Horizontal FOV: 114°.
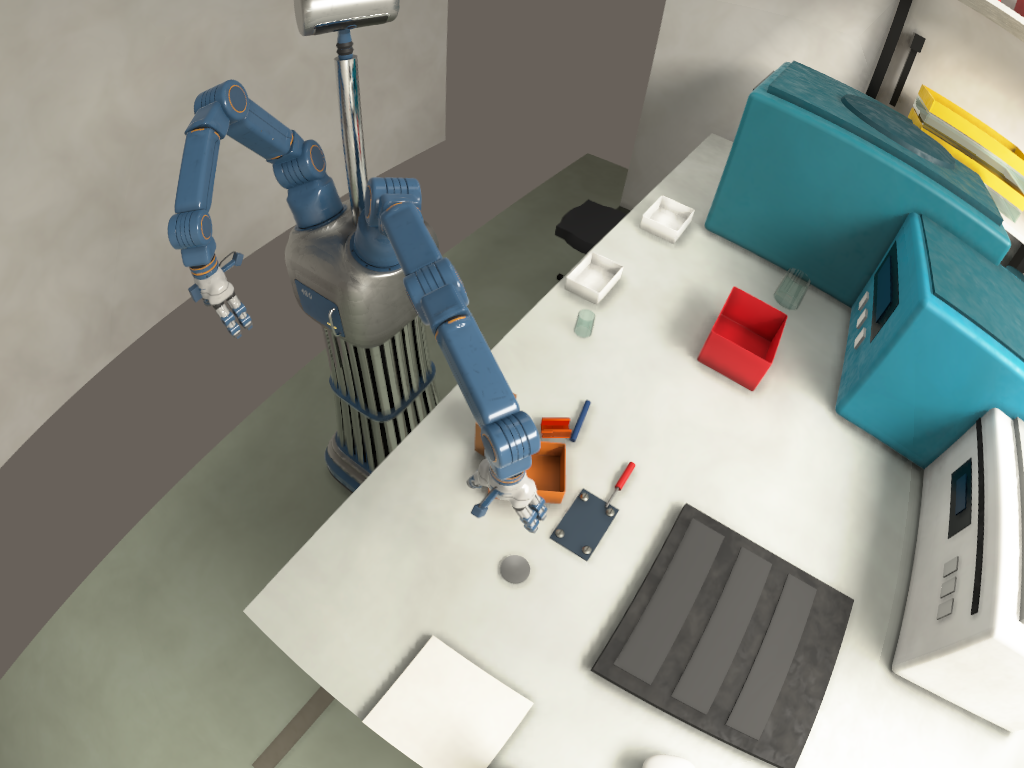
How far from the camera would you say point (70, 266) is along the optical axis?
1.911 m

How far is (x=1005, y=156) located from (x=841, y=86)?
0.840 meters

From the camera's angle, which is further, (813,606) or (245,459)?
(245,459)

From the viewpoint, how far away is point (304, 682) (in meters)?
1.580

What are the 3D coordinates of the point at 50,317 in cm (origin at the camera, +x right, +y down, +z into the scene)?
(-243.3, -35.1, 191.4)

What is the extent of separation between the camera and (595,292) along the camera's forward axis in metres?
1.537

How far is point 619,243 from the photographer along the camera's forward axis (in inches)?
70.55

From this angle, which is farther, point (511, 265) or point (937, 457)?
point (511, 265)

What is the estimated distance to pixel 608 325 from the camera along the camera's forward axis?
152.0cm

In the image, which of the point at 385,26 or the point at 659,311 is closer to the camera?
the point at 659,311

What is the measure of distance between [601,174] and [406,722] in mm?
4042

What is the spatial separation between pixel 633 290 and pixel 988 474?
1.225 m

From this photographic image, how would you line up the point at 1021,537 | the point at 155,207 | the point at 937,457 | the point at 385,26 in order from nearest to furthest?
1. the point at 1021,537
2. the point at 937,457
3. the point at 155,207
4. the point at 385,26

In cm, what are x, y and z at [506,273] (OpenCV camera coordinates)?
(-3.3, -66.6, 304.3)

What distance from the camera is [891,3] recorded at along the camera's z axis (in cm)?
157.9

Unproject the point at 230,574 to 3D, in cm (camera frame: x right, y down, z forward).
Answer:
(-116.2, 78.7, 179.8)

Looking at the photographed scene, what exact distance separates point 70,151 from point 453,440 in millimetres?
2351

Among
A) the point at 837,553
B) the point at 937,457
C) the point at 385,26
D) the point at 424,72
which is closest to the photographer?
the point at 837,553

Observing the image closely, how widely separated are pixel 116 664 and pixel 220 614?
57.8 cm

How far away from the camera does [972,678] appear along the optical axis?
2.315 ft

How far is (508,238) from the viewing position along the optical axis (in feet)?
10.723

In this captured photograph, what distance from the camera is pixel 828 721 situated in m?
0.827

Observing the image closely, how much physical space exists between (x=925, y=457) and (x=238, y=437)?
2771 millimetres
